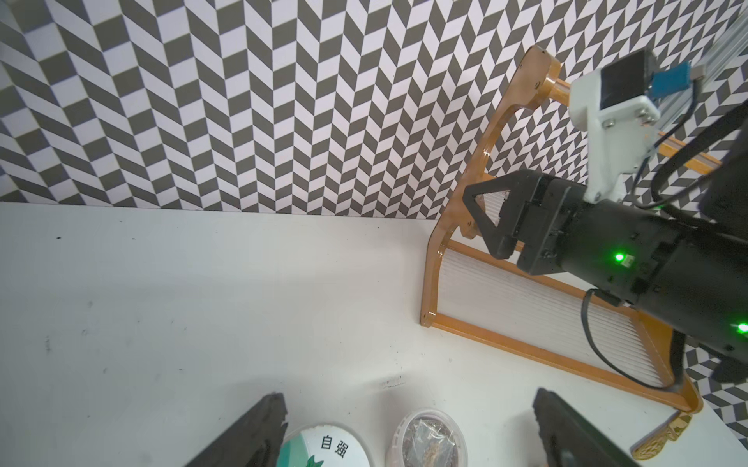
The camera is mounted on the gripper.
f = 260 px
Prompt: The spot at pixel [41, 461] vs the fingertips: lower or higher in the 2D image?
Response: lower

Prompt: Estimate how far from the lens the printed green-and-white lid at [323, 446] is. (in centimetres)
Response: around 19.1cm

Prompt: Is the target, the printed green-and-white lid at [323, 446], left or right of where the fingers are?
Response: left

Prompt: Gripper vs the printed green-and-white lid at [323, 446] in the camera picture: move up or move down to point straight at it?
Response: down

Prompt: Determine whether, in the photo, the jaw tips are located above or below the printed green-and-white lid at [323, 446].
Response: above

